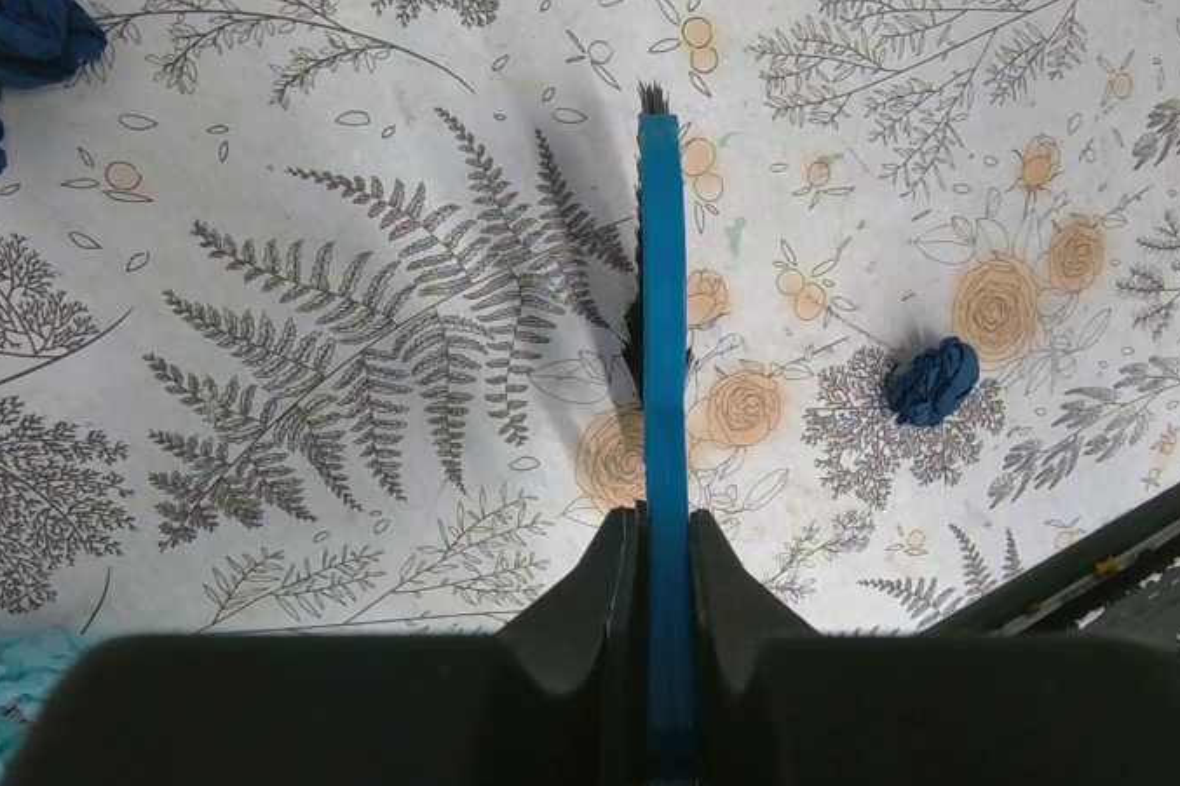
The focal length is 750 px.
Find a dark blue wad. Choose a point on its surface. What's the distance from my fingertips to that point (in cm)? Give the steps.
Where the fingertips would meet: at (667, 517), depth ≈ 14.9 cm
Dark blue wad: at (933, 382), depth ≈ 25.9 cm
Ahead = object depth - fingertip depth = 25.9 - 14.9 = 11.0 cm
Right of the fingertips ≈ 9.0 cm
Down from the fingertips ≈ -3.3 cm
Distance = sqrt(ahead^2 + right^2 + down^2) = sqrt(11.0^2 + 9.0^2 + (-3.3)^2) = 14.6 cm
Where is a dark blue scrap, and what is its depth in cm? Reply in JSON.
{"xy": [6, 49], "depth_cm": 16.7}
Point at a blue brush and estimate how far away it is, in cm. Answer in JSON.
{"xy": [663, 330], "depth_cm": 14.7}
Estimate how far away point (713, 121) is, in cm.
23.5
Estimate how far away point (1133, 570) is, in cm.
33.0
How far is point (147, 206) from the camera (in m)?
0.194
